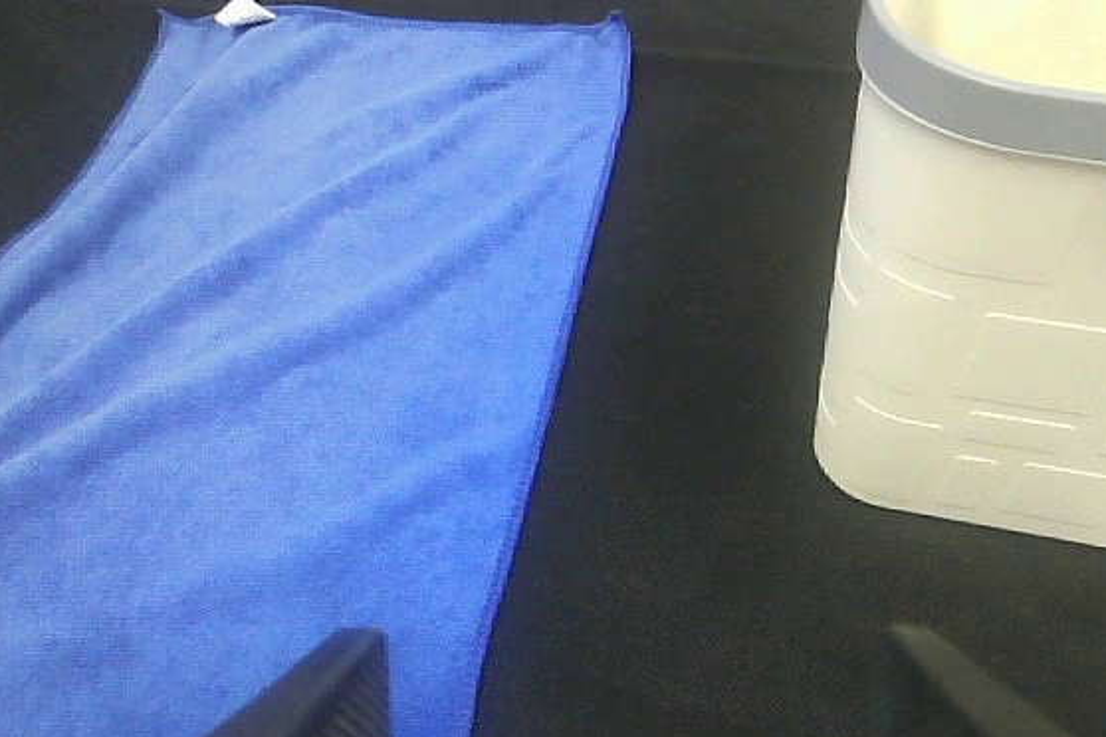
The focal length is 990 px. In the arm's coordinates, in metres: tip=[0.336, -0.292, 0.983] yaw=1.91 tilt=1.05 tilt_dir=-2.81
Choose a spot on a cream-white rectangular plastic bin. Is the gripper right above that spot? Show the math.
Cream-white rectangular plastic bin: at (1043, 351)
Spot straight below the gripper: below the image
Offset right in the image ≈ 0.146 m
Offset up in the image ≈ 0.179 m
Image right, in the arm's axes = (cos(yaw), sin(yaw)) = (cos(1.91), sin(1.91)) = (-0.333, 0.943)
Image up, in the arm's axes = (-sin(yaw), cos(yaw)) = (-0.943, -0.333)
Move = offset right × image right + offset up × image up = 0.146 × (-0.333, 0.943) + 0.179 × (-0.943, -0.333) = (-0.217, 0.078) m
Target = tip + move = (0.336, -0.292) + (-0.217, 0.078) = (0.119, -0.214) m
Length of the move = √((-0.217)² + 0.078²) = 0.231 m
Lined up (within 0.02 m)? 0.231 ≥ 0.02, so no
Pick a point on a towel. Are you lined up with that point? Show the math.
Towel: at (280, 331)
Spot straight below the gripper: below the image
Offset right in the image ≈ -0.154 m
Offset up in the image ≈ 0.296 m
Image right, in the arm's axes = (cos(yaw), sin(yaw)) = (cos(1.91), sin(1.91)) = (-0.333, 0.943)
Image up, in the arm's axes = (-sin(yaw), cos(yaw)) = (-0.943, -0.333)
Move = offset right × image right + offset up × image up = -0.154 × (-0.333, 0.943) + 0.296 × (-0.943, -0.333) = (-0.228, -0.244) m
Target = tip + move = (0.336, -0.292) + (-0.228, -0.244) = (0.108, -0.536) m
Length of the move = √((-0.228)² + (-0.244)²) = 0.334 m
Lined up (within 0.02 m)? 0.334 ≥ 0.02, so no
